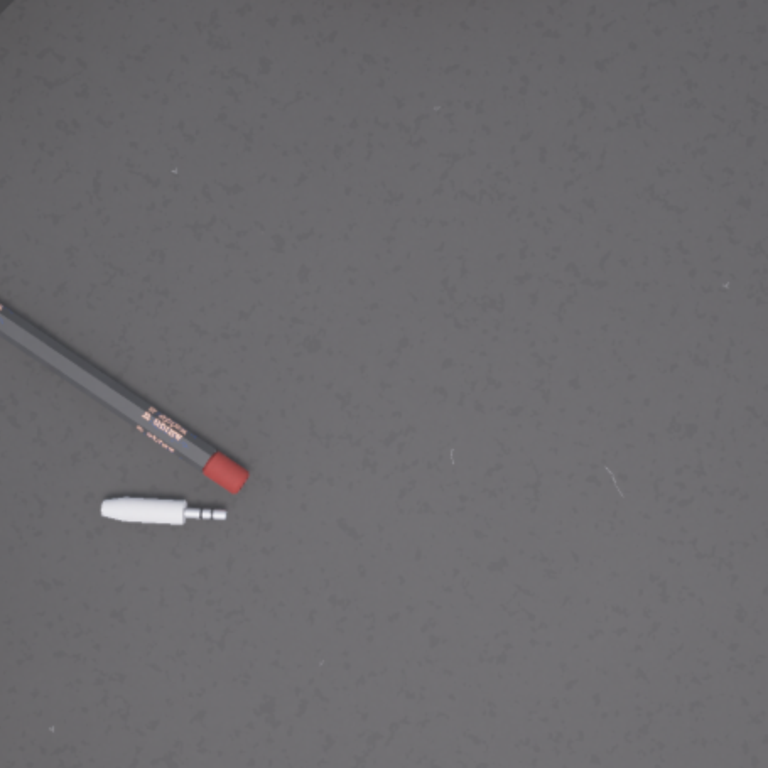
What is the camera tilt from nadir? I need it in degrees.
2°

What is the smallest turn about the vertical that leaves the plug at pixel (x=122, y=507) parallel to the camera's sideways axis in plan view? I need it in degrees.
3°

